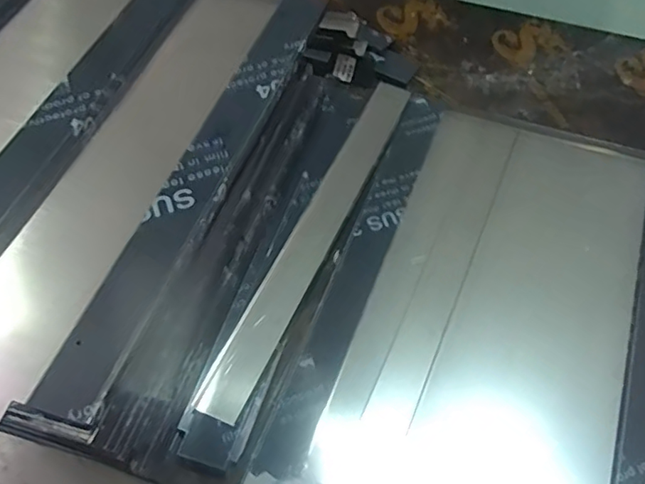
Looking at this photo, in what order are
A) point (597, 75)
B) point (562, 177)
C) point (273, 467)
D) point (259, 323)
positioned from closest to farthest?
1. point (273, 467)
2. point (259, 323)
3. point (562, 177)
4. point (597, 75)

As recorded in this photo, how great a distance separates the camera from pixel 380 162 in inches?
40.13

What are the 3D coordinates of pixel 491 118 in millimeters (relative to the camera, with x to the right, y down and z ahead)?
(352, -256, 1122)

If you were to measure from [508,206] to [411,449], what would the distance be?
18.65 inches

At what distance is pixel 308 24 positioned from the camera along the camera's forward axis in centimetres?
90.0

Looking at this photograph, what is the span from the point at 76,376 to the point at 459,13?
1149 millimetres

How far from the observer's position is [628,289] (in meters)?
0.85

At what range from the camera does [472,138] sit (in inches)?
42.48

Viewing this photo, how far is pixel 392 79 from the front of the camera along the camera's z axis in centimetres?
115.0

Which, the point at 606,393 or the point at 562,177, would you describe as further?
the point at 562,177

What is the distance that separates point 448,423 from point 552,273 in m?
0.32

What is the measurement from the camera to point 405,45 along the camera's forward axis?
1252mm

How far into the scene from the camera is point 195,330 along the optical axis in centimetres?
76.7

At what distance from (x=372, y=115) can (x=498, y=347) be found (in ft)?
1.63

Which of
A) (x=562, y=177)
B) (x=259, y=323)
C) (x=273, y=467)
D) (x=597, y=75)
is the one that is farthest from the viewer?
(x=597, y=75)

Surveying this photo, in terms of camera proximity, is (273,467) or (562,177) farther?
(562,177)

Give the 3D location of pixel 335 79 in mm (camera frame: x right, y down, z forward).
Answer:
(30, -337, 1167)

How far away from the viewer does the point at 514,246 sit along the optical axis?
3.052 feet

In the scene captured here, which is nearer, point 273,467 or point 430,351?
point 273,467

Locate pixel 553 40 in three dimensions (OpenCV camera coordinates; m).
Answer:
(0.529, -0.457, 1.230)

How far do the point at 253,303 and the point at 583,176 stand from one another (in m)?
0.66

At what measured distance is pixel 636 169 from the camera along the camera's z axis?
3.270 feet

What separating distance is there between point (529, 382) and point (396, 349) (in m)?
0.22
